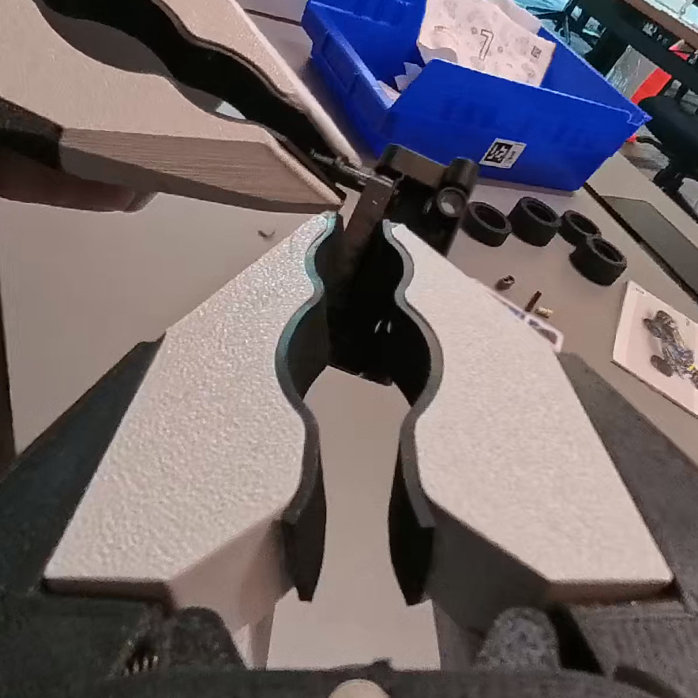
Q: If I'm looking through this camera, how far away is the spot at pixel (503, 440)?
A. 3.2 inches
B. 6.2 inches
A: A
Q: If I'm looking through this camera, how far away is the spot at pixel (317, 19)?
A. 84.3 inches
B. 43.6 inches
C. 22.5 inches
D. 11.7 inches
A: C
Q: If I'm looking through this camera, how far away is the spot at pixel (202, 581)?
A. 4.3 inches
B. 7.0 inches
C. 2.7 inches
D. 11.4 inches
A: C
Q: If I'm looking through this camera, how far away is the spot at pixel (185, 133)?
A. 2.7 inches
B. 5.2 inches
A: B
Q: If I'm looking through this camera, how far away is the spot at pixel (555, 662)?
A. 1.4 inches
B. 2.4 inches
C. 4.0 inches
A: B
